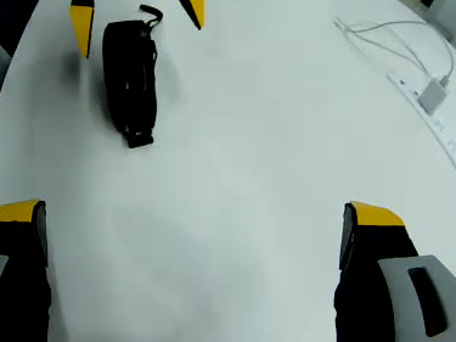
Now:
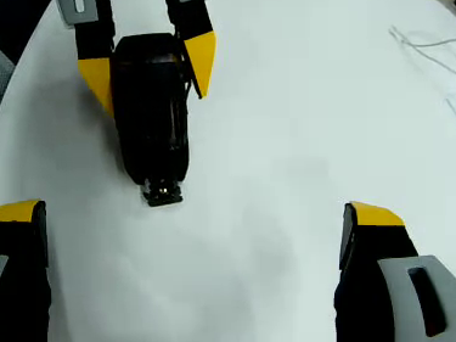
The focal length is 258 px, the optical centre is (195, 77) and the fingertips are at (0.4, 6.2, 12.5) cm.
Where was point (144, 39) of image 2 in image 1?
[124, 23]
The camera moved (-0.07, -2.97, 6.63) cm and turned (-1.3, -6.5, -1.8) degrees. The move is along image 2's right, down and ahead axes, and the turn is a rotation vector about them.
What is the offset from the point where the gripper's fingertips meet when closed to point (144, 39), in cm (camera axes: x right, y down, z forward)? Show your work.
In image 1: (124, 23)
Lens distortion: too large to triangulate
Estimated depth ≈ 16.3 cm
Right of the camera = (x - centre x) × depth / focal length = (144 - 195) × 16.3 / 258 = -3.2 cm
Down from the camera = (y - centre y) × depth / focal length = (39 - 77) × 16.3 / 258 = -2.4 cm
Offset = (right, down, depth) - fingertips = (-3.2, -2.4, 16.3) - (0.4, 6.2, 12.5) = (-3.6, -8.6, 3.8) cm
Between the fingers? no
